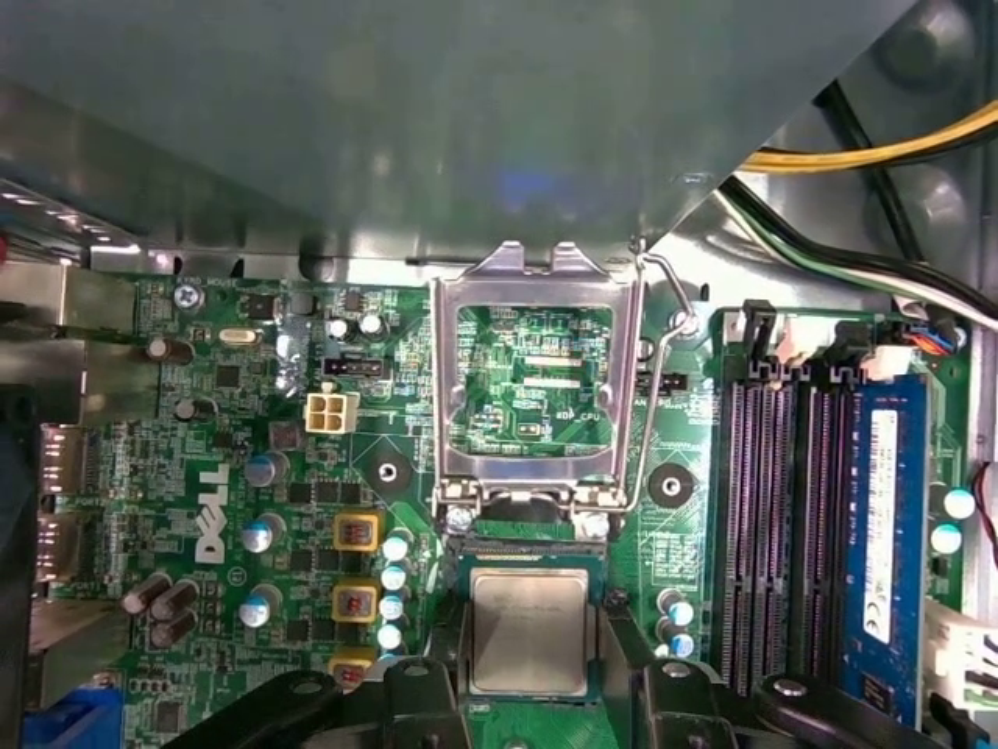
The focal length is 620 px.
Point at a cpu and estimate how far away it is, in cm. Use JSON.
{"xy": [530, 629], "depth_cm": 15.3}
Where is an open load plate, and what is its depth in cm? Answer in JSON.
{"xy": [448, 392], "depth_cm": 15.0}
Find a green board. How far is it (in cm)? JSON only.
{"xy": [236, 392], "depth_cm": 16.3}
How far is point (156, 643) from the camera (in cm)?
14.9
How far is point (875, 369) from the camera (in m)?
0.146
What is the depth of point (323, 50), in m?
0.066
